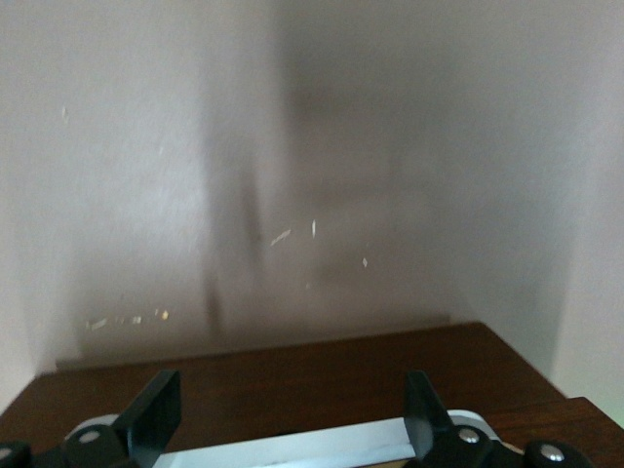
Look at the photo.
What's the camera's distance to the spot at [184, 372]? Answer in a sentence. It's roughly 25.4 centimeters from the lens.
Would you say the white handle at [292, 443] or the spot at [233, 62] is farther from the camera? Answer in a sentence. I think the spot at [233, 62].
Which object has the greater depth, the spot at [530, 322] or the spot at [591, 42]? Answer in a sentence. The spot at [530, 322] is further away.
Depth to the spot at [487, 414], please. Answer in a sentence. The camera is 20.9 centimeters from the spot at [487, 414].
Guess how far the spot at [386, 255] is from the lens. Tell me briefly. 28.2 centimeters, roughly.
